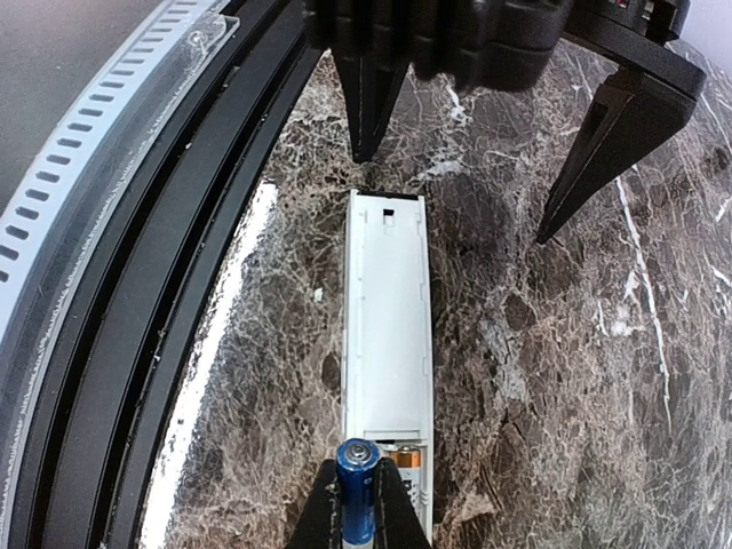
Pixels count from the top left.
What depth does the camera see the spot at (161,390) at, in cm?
13.3 centimetres.

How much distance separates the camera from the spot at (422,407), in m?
It's about 0.122 metres away.

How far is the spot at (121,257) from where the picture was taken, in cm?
About 15.1 centimetres from the camera.

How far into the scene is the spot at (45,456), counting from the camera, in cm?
Close to 11.4 centimetres.

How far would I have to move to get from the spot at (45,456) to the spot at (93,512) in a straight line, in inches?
About 1.2 inches.

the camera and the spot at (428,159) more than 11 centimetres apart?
yes

